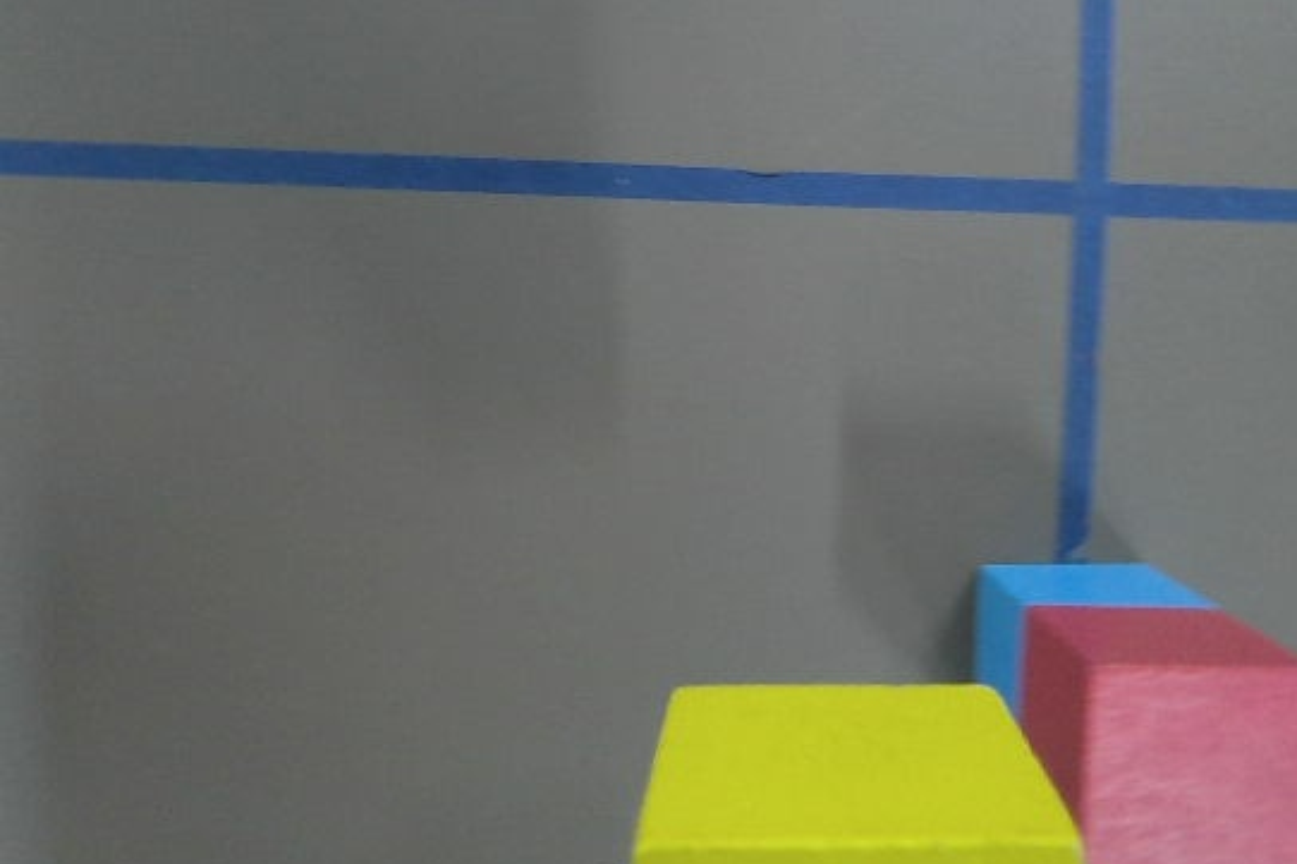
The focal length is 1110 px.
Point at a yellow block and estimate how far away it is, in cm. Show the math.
Position in the image: (790, 791)
Opposite edges: (649, 791), (1054, 791)
Size in pixels = 1054 - 649 = 405 px
Physical size ~ 4.9 cm
Depth = focal length * physical size / size in pixels = 1110 * 4.9 / 405 = 13.4 cm
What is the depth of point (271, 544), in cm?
31.7
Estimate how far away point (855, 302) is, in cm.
32.5
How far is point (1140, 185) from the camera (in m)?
0.329
